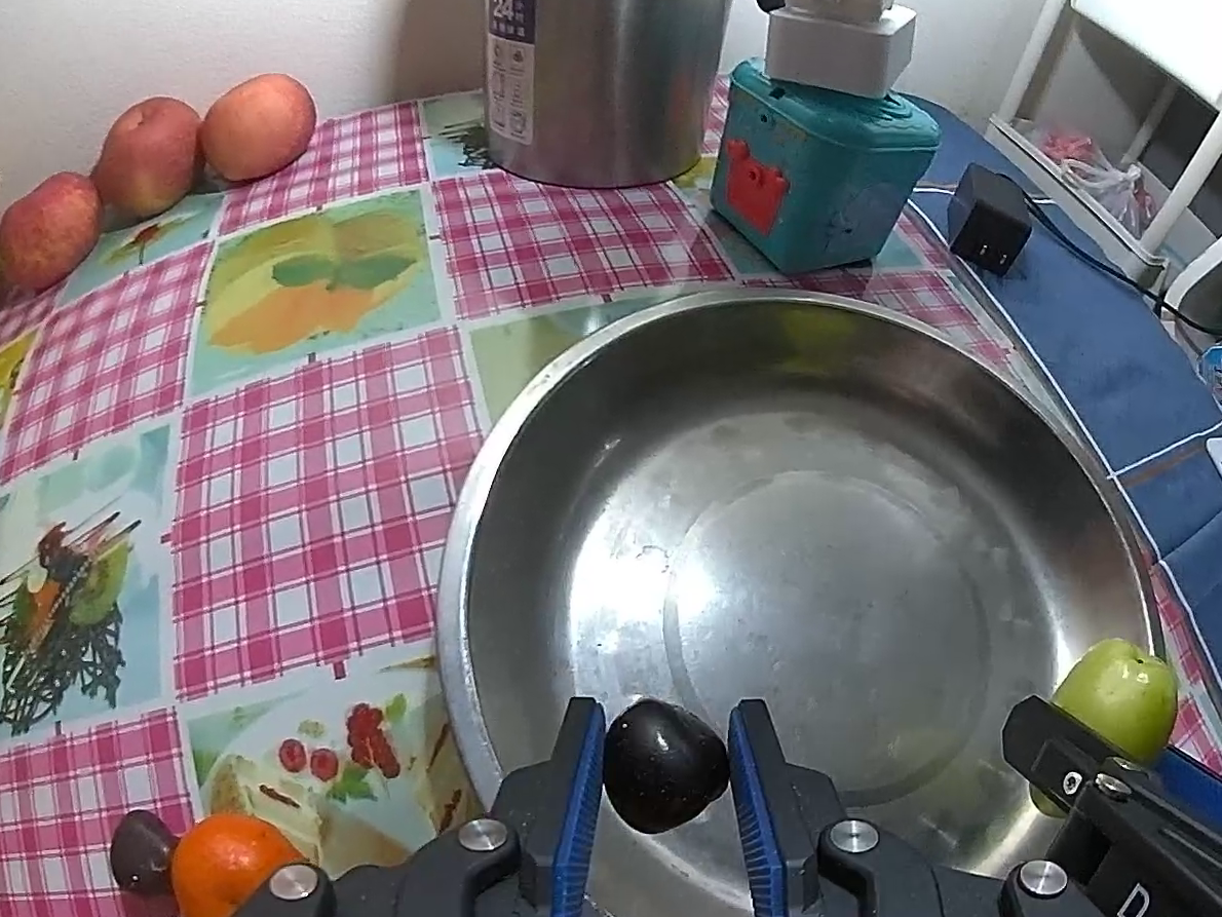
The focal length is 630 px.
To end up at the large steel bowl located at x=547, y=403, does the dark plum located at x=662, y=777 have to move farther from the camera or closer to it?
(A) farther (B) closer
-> (A) farther
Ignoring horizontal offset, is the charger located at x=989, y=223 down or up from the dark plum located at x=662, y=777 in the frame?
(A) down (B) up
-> (B) up
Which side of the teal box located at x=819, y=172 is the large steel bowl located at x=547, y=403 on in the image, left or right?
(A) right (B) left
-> (B) left
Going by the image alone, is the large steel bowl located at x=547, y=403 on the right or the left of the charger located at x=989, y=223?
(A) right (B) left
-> (B) left
